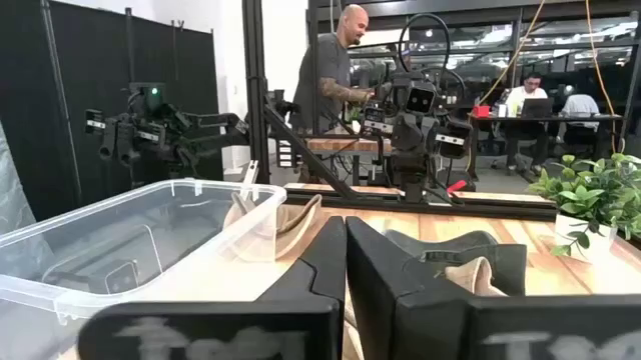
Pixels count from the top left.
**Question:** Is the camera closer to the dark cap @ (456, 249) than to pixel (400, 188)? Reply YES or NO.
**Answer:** YES

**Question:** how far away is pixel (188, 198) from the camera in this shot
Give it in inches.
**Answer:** 17.2 inches

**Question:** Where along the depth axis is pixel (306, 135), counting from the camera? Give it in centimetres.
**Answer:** 197.1 centimetres

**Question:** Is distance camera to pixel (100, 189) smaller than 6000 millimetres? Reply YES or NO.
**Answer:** YES

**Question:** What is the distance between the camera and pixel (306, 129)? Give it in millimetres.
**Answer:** 2044 millimetres

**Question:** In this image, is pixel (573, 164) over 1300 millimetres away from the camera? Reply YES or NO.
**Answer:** NO

